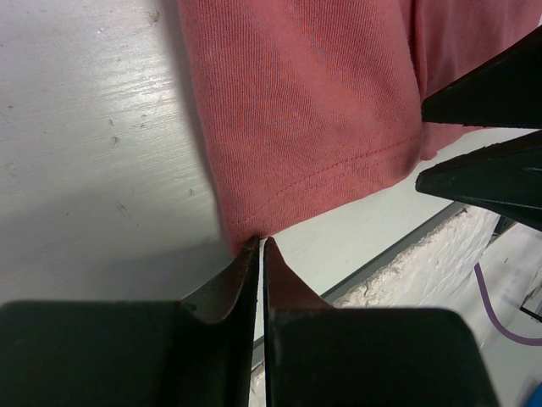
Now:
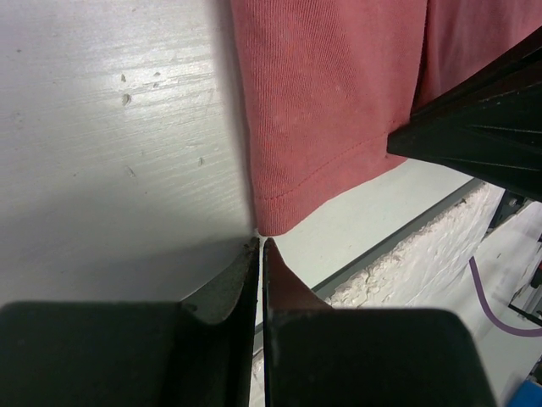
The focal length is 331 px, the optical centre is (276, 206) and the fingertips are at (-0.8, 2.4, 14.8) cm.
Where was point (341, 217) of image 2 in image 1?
[336, 234]
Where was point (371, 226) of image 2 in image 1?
[367, 241]
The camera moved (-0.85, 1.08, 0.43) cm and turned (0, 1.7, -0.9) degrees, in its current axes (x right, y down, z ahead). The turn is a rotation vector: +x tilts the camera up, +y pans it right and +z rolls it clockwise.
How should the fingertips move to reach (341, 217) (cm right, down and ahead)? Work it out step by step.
Same point in image 1: (336, 234)
Lens distortion: small
Without the rotation = (336, 234) rotated by (0, -1.7, 0.9) degrees = (325, 235)
Disparity in y = 235 - 217 = 18 px
Pixels from centre = 235 - 206 = 29 px
Depth = (focal length × move down - pixels from centre × move ahead) / disparity = (331 × 1.08 - 29 × 0.43) / 18 = (357.48 - 12.47) / 18 = 345.01 / 18 = 19.2 cm
Right of the camera = (x - centre x) × depth / focal length = (341 - 276) × 19.2 / 331 = 3.8 cm
Down from the camera = (y - centre y) × depth / focal length = (217 - 206) × 19.2 / 331 = 0.6 cm
From the fingertips = (right, down, depth) - fingertips = (3.8, 0.6, 19.2) - (-0.8, 2.4, 14.8) = (4.6, -1.8, 4.4) cm
Would closing now pinch that exact spot? no
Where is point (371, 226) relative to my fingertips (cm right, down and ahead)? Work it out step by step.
Same point in image 1: (367, 241)
Lens distortion: small
Without the rotation = (367, 241) rotated by (0, -1.7, 0.9) degrees = (356, 242)
Disparity in y = 242 - 226 = 16 px
Pixels from centre = 242 - 206 = 36 px
Depth = (focal length × move down - pixels from centre × move ahead) / disparity = (331 × 1.08 - 36 × 0.43) / 16 = (357.48 - 15.48) / 16 = 342 / 16 = 21.4 cm
Right of the camera = (x - centre x) × depth / focal length = (371 - 276) × 21.4 / 331 = 6.1 cm
Down from the camera = (y - centre y) × depth / focal length = (226 - 206) × 21.4 / 331 = 1.3 cm
From the fingertips = (right, down, depth) - fingertips = (6.1, 1.3, 21.4) - (-0.8, 2.4, 14.8) = (6.9, -1.1, 6.6) cm
Would closing now pinch that exact spot? no
